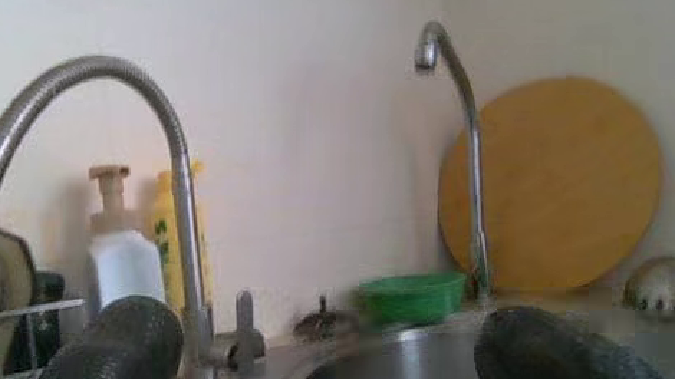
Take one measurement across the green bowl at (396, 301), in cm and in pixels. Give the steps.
True span ≈ 12.4 cm
Endpoints: (360, 305), (463, 296)
Span in the image = √((463 - 360)² + (305 - 296)²) = 103 px
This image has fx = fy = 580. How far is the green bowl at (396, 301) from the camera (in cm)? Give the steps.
Distance = focal length · true span / span in the image = 580 · 12.4 / 103 = 69.8 cm
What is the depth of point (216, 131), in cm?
62.1
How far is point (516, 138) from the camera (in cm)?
80.9
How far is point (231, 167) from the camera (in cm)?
63.5
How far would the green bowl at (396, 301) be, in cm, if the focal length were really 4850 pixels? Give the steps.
Distance = focal length · true span / span in the image = 4850 · 12.4 / 103 = 583.9 cm
